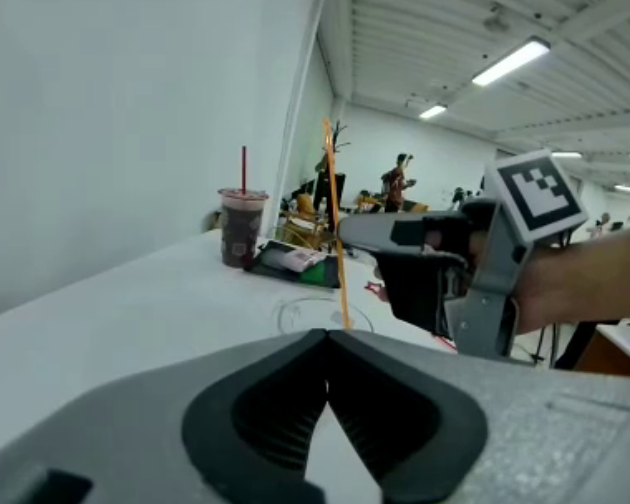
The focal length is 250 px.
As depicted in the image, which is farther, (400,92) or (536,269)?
(400,92)

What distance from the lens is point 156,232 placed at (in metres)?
0.627

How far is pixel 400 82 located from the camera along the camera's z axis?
3542 millimetres

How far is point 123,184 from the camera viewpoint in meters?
0.460

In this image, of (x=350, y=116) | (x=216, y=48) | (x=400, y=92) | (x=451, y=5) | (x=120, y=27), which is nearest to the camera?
(x=120, y=27)

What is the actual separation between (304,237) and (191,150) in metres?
1.423

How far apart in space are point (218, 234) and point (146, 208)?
0.646ft

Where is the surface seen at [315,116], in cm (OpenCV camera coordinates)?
(0.1, -199.3, 335.0)

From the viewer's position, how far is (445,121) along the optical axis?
422.5 centimetres

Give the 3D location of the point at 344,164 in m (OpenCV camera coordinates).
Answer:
(0.583, -1.745, 4.790)

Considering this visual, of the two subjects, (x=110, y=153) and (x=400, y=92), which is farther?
(x=400, y=92)

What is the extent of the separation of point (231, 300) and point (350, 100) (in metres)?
5.165

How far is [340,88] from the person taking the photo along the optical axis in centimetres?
401.8

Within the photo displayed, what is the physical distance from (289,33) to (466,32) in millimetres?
2101

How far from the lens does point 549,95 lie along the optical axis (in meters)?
2.174

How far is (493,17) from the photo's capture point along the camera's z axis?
1.080 metres

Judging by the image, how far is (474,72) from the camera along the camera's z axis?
7.960 feet

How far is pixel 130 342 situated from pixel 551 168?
44.3 cm

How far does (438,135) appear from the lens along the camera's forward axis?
4348 mm

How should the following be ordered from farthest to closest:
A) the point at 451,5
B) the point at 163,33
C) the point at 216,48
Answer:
1. the point at 451,5
2. the point at 216,48
3. the point at 163,33

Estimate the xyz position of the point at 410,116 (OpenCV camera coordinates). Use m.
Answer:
(1.914, -2.653, 4.307)

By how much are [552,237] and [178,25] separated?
0.763 metres

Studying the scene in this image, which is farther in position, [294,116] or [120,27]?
[294,116]
